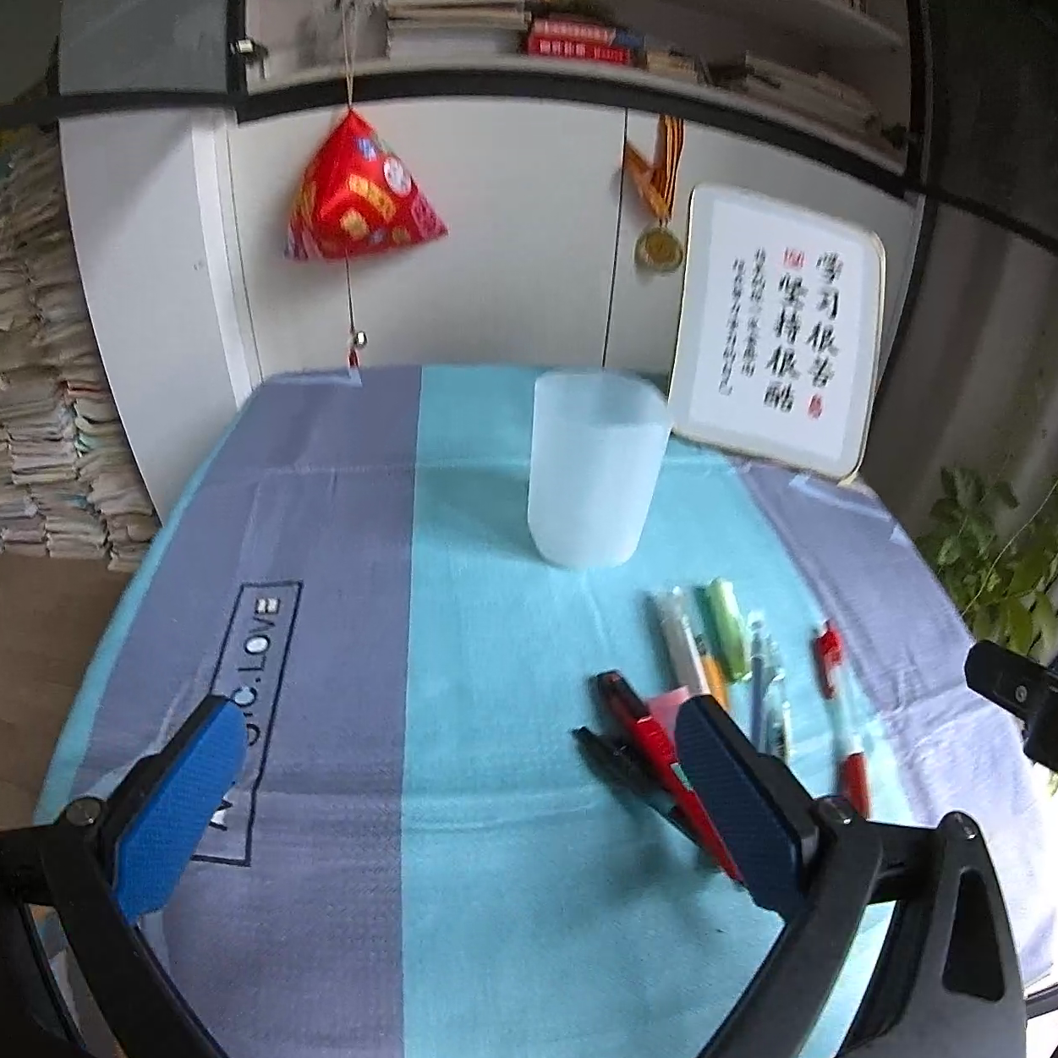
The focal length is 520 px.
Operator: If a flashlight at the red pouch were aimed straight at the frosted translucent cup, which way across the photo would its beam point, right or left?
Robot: right
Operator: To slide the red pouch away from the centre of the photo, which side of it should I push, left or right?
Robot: right
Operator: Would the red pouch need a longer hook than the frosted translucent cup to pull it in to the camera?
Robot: yes
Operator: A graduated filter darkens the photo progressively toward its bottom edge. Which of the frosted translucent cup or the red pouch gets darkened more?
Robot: the frosted translucent cup
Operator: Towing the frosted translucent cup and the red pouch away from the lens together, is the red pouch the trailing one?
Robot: no
